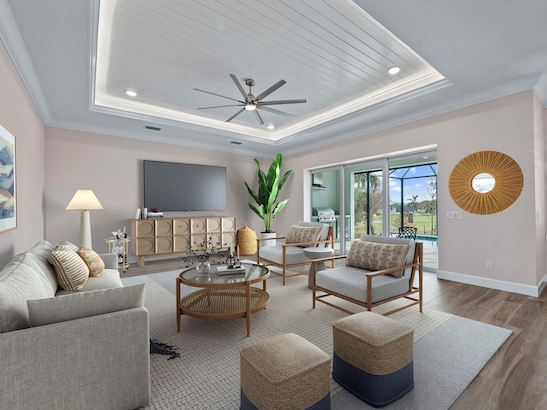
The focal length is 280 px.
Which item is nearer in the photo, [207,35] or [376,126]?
[207,35]

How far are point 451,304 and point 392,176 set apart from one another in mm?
2581

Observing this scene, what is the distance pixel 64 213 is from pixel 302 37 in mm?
4875

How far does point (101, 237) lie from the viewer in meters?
5.34

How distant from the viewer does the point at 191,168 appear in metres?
6.24

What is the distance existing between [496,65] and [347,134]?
270 centimetres

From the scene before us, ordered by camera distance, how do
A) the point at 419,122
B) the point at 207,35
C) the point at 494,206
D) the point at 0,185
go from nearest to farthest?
1. the point at 0,185
2. the point at 207,35
3. the point at 494,206
4. the point at 419,122

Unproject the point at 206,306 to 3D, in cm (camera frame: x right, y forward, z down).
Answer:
(-63, 265, 96)

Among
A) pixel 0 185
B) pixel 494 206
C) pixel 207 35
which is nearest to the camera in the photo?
pixel 0 185

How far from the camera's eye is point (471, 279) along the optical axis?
3.78 metres

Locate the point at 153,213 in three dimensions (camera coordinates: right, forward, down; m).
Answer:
(-2.34, 5.54, 0.17)

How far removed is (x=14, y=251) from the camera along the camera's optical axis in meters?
2.91

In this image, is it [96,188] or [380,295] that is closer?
[380,295]

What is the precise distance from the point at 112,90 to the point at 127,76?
0.65 metres

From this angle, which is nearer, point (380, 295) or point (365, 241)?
point (380, 295)

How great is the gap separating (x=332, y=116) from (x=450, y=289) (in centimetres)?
337

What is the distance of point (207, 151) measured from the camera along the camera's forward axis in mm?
6549

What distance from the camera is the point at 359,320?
1766 millimetres

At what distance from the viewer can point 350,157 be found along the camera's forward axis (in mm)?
5514

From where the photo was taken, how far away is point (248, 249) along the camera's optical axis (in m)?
6.54

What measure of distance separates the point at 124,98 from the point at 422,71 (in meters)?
4.40

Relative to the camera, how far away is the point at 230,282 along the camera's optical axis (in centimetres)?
254

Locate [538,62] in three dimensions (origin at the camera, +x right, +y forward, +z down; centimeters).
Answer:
(293, 295, -157)
